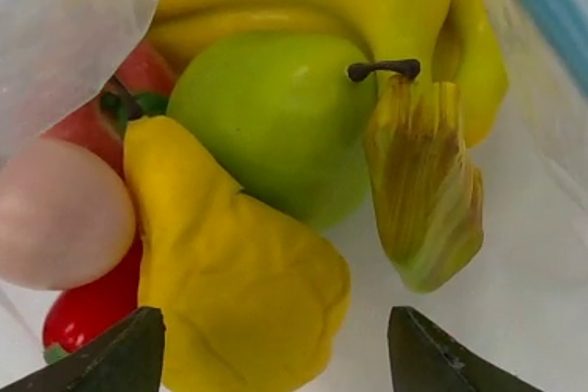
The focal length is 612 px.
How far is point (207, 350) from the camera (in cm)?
17.3
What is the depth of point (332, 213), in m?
0.198
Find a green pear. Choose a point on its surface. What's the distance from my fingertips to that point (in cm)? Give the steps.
Where the fingertips would meet: pixel (273, 321), depth ≈ 14.9 cm
Green pear: pixel (274, 117), depth ≈ 17.7 cm
Forward = object depth − fingertip depth = 17.7 − 14.9 = 2.8 cm
Right of the fingertips ≈ 0.0 cm
Down from the fingertips ≈ -5.5 cm
Straight-line distance = √(forward² + right² + down²) = √(2.8² + 0.0² + (-5.5)²) = 6.2 cm
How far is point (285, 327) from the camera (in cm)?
18.1
